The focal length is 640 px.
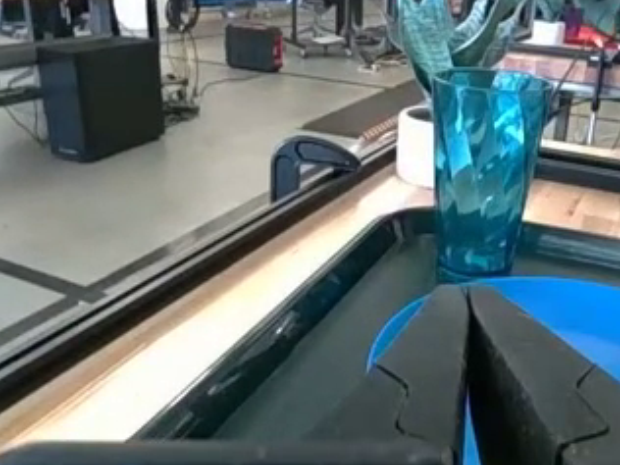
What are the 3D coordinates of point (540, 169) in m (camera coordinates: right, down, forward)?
(0.278, -0.076, 0.732)

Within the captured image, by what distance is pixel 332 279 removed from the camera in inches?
18.88

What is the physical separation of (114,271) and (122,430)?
7.256 ft

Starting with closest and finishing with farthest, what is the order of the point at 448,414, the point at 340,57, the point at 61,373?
the point at 448,414, the point at 61,373, the point at 340,57

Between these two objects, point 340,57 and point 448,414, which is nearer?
point 448,414

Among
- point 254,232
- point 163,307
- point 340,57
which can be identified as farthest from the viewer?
point 340,57

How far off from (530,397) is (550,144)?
32.53 inches

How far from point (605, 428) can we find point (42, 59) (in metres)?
4.01

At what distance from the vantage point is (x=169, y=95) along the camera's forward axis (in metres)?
4.57

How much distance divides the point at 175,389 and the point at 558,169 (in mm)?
527

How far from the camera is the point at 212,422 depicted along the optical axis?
0.35m

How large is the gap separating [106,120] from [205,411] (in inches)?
142.61

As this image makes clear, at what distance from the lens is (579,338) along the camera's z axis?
415 mm

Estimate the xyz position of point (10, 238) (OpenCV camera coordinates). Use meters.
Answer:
(-1.178, 0.019, 2.762)

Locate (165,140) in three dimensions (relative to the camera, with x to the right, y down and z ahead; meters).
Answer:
(-0.866, -0.573, 4.086)

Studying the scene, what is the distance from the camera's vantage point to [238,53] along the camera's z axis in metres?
5.61

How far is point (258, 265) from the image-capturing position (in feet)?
1.76

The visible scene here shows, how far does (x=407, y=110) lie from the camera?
71.9cm

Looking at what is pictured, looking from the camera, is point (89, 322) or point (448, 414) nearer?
point (448, 414)

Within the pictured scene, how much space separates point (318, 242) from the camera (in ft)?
1.89

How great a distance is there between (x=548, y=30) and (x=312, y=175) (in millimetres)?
1537

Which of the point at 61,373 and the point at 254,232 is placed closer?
the point at 61,373

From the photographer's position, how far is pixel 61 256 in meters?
2.62
